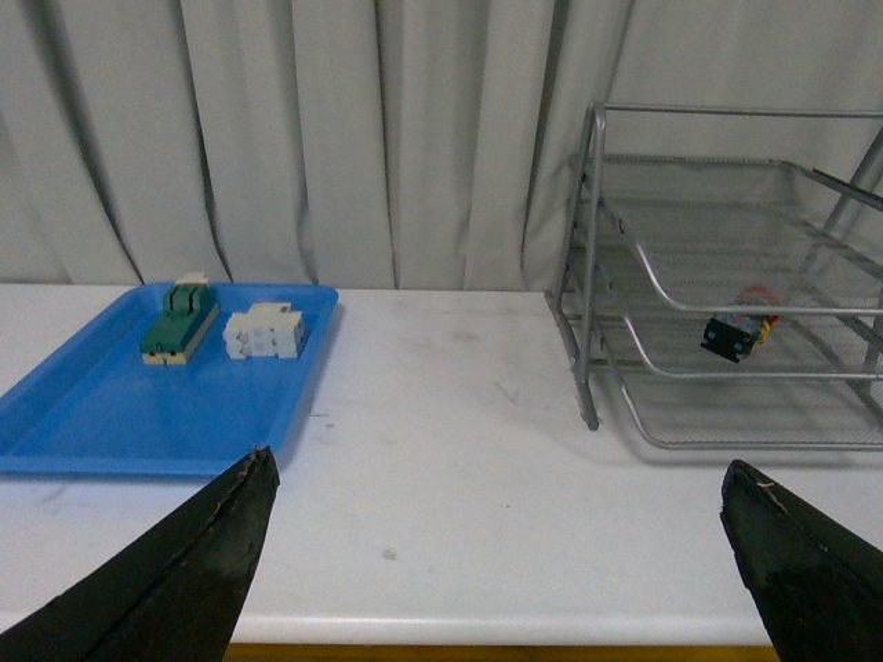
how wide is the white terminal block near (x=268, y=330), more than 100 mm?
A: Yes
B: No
B
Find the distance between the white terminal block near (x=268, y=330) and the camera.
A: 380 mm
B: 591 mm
B
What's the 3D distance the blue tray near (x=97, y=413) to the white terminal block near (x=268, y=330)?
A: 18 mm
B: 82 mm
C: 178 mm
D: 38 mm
C
